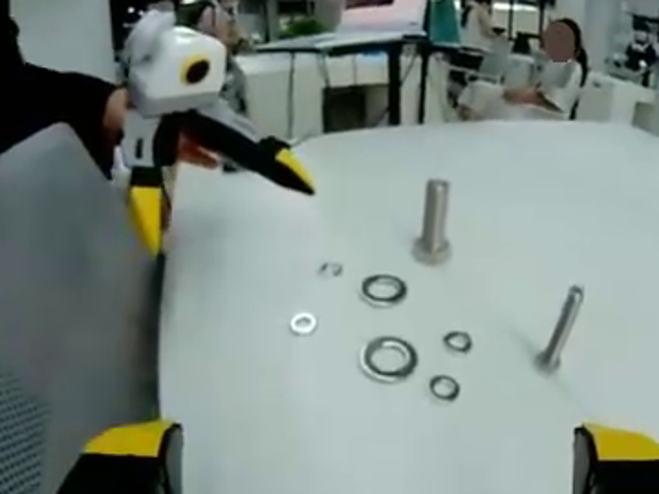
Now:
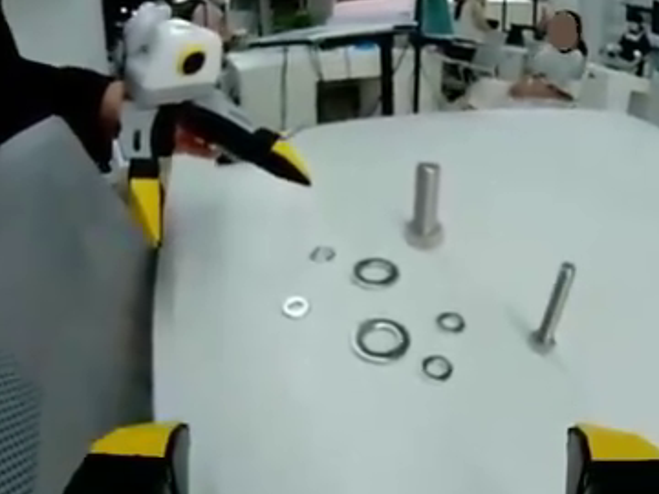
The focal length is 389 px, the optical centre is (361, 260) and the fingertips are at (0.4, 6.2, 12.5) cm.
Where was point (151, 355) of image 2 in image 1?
[156, 366]
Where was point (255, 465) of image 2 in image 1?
[257, 480]
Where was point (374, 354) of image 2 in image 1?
[381, 373]
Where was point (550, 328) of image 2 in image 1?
[556, 349]
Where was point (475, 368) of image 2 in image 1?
[481, 389]
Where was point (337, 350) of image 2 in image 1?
[344, 368]
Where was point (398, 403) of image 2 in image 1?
[403, 422]
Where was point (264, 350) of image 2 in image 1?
[270, 366]
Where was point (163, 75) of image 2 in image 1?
[167, 85]
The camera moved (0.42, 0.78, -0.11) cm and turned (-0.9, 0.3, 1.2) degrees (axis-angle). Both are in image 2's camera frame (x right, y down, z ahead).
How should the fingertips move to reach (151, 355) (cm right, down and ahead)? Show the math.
Same point in image 1: (156, 366)
Lens distortion: too large to triangulate
Depth ~ 24.6 cm
Right of the camera ~ -15.2 cm
Down from the camera ~ 6.9 cm
From the fingertips = (right, down, depth) - fingertips = (-15.2, 6.9, 24.6) - (0.4, 6.2, 12.5) = (-15.6, 0.7, 12.1) cm
If I closed now, would that point be between the fingertips? no
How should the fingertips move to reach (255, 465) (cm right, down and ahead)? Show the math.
Same point in image 1: (257, 480)
Lens distortion: too large to triangulate
Depth ~ 17.2 cm
Right of the camera ~ -5.4 cm
Down from the camera ~ 10.4 cm
From the fingertips = (right, down, depth) - fingertips = (-5.4, 10.4, 17.2) - (0.4, 6.2, 12.5) = (-5.8, 4.2, 4.7) cm
If I closed now, would that point be between the fingertips? no
